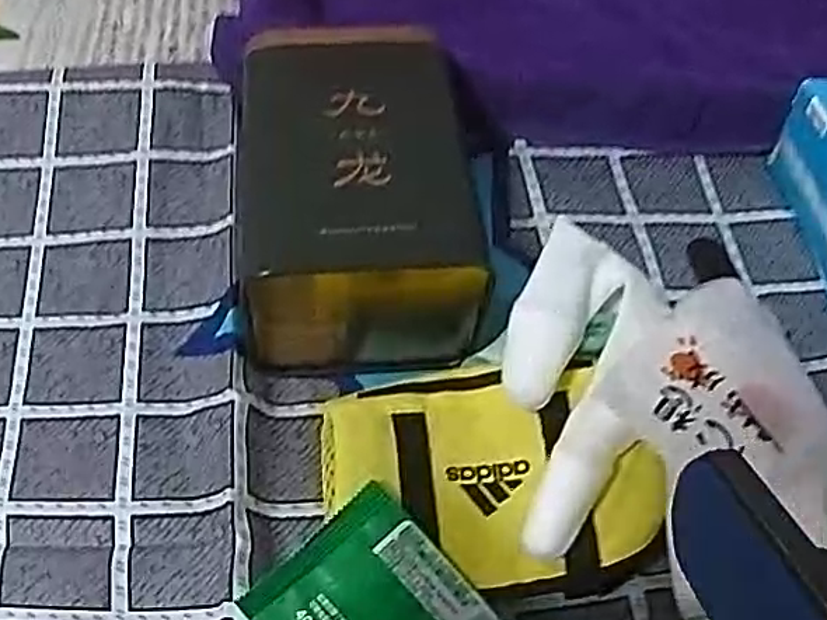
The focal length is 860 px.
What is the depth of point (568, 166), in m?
0.370
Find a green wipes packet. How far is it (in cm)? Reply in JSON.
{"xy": [372, 612], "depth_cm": 22.5}
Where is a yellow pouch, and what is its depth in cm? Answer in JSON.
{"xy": [450, 448], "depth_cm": 26.2}
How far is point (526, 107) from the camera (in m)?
0.364
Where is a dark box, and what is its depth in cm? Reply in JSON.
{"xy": [365, 264], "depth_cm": 26.1}
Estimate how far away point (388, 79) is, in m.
0.317
